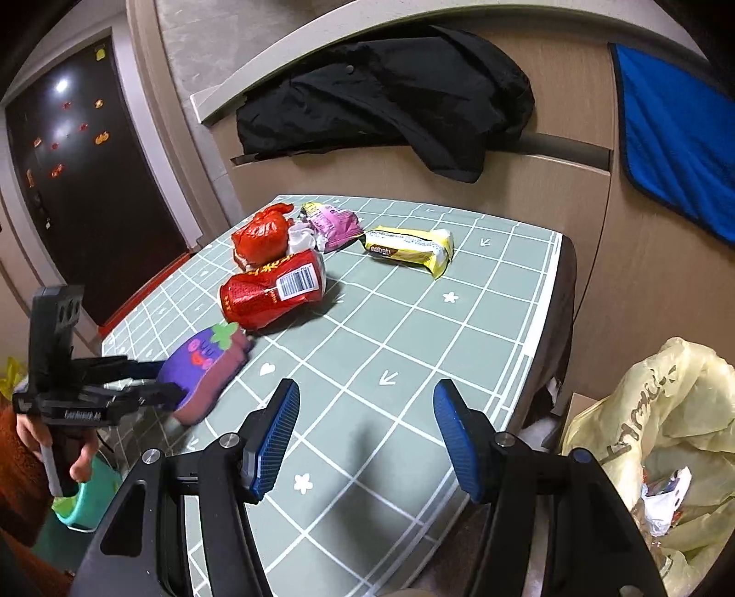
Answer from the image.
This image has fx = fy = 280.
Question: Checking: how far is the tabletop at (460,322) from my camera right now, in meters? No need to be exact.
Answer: Roughly 0.23 meters from the viewpoint.

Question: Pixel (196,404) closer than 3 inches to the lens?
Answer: No.

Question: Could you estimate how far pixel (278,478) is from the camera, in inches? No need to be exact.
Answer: Pixel (278,478) sits about 6 inches away.

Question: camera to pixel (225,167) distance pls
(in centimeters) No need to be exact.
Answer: 72 centimeters.

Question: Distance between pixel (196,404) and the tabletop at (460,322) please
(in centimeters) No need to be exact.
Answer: Around 23 centimeters, point to point.

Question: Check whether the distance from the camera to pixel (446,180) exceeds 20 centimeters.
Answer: Yes.

